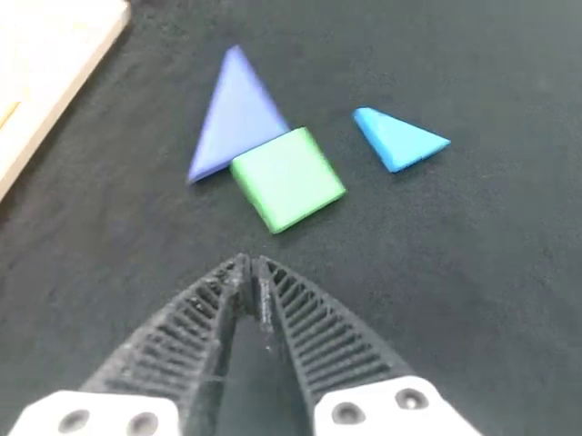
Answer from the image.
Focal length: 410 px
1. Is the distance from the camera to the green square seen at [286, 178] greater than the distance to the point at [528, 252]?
No.
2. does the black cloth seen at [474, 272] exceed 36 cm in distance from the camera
No.
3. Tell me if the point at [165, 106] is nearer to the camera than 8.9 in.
Yes.
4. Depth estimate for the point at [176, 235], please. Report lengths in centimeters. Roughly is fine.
About 16 cm.
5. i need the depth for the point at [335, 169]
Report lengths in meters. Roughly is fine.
Maybe 0.19 m.
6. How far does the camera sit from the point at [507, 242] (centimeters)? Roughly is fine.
Depth: 20 cm.
